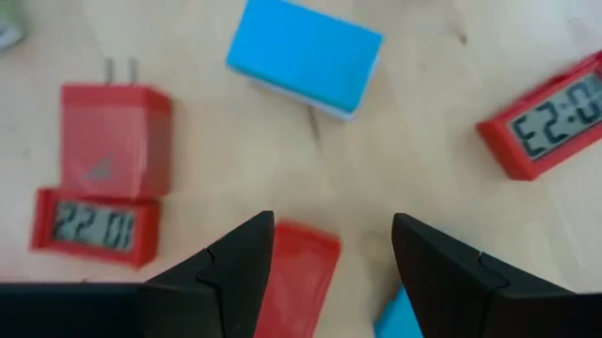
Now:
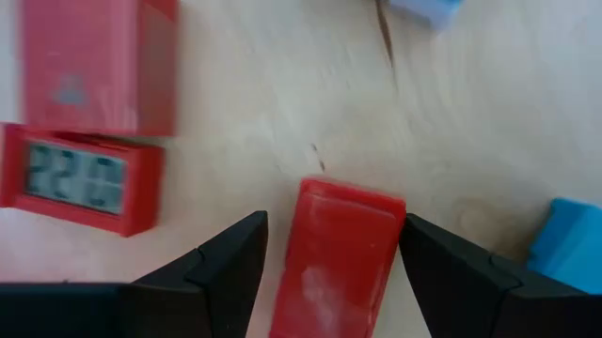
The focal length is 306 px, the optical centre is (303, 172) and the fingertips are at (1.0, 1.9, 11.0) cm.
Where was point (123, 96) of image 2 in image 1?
[139, 171]
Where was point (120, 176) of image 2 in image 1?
[129, 224]
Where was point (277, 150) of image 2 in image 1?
[243, 203]
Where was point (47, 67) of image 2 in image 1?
[82, 152]
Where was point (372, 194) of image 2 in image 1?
[317, 233]
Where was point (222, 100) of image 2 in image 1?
[204, 169]
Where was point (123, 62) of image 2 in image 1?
[138, 150]
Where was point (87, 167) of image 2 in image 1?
[104, 219]
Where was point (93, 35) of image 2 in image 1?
[117, 132]
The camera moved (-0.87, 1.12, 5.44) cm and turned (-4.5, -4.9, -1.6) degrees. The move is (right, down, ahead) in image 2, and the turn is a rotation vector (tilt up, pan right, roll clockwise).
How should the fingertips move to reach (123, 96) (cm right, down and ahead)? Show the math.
Same point in image 1: (139, 171)
Lens distortion: small
With the camera's turn undone = (139, 171) rotated by (4.5, 4.9, 1.6) degrees = (171, 143)
Parallax in x = 171 - 123 = 48 px
Pixels from centre = 171 - 303 = -132 px
Depth = (focal length × move right - pixels from centre × move ahead) / parallax = (306 × (-0.87) - (-132) × 5.44) / 48 = (-266.22 - (-718.08)) / 48 = 451.86 / 48 = 9.4 cm
Right of the camera = (x - centre x) × depth / focal length = (123 - 303) × 9.4 / 306 = -5.5 cm
Down from the camera = (y - centre y) × depth / focal length = (96 - 172) × 9.4 / 306 = -2.3 cm
From the fingertips = (right, down, depth) - fingertips = (-5.5, -2.3, 9.4) - (1.0, 1.9, 11.0) = (-6.5, -4.2, -1.6) cm
Between the fingers? no
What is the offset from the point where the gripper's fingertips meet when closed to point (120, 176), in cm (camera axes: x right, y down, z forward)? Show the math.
Same point in image 1: (129, 224)
Lens distortion: small
With the camera's turn undone = (129, 224) rotated by (4.5, 4.9, 1.6) degrees = (163, 194)
Parallax in x = 163 - 120 = 43 px
Pixels from centre = 163 - 303 = -140 px
Depth = (focal length × move right - pixels from centre × move ahead) / parallax = (306 × (-0.87) - (-140) × 5.44) / 43 = (-266.22 - (-761.6)) / 43 = 495.38 / 43 = 11.5 cm
Right of the camera = (x - centre x) × depth / focal length = (120 - 303) × 11.5 / 306 = -6.9 cm
Down from the camera = (y - centre y) × depth / focal length = (176 - 172) × 11.5 / 306 = 0.2 cm
From the fingertips = (right, down, depth) - fingertips = (-6.9, 0.2, 11.5) - (1.0, 1.9, 11.0) = (-7.9, -1.7, 0.5) cm
Between the fingers? no
